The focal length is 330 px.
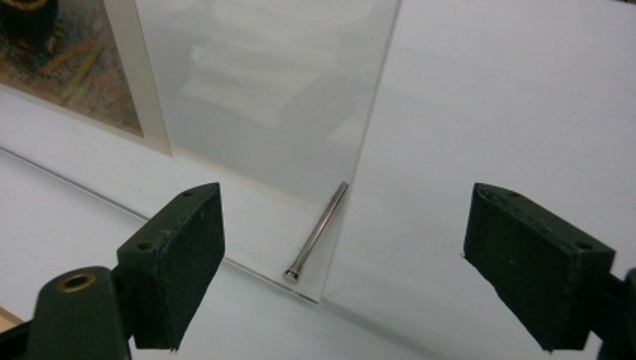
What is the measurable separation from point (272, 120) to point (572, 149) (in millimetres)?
205

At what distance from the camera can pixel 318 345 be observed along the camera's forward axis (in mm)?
139

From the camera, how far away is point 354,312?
0.487ft

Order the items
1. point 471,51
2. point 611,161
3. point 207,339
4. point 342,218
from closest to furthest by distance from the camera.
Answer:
point 207,339, point 342,218, point 611,161, point 471,51

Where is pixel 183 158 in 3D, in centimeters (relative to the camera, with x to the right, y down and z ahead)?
(-8.3, -1.3, 20.1)

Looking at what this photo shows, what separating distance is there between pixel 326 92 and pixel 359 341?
0.566ft

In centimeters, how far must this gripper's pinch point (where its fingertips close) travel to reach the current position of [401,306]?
7.2

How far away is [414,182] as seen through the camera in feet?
0.646

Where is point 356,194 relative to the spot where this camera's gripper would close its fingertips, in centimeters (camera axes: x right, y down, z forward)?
(1.4, 0.2, 7.8)

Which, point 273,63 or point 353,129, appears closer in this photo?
point 353,129

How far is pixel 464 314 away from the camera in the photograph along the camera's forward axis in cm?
15.0

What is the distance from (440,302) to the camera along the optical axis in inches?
6.02

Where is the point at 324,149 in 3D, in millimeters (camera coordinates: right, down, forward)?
(5, -20, 211)

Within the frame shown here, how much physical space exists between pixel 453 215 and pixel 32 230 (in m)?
0.224

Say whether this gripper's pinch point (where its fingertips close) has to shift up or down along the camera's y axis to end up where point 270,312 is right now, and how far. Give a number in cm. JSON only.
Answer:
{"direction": "down", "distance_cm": 5.4}

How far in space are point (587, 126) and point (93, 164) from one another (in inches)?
13.12

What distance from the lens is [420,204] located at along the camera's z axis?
187mm

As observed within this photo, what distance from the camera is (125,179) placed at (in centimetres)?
18.9

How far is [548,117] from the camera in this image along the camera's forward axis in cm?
23.8

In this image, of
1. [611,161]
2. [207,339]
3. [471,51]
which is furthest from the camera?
[471,51]

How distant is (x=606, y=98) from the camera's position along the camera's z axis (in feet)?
0.837

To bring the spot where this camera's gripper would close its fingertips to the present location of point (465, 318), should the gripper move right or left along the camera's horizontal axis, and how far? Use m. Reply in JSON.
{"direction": "right", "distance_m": 0.059}

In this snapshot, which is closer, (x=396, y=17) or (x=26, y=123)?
(x=26, y=123)

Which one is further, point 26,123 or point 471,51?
point 471,51

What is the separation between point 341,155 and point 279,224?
0.204 feet

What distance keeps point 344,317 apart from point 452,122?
0.516 feet

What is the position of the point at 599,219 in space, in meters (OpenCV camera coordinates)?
(0.161, 0.023, 0.185)
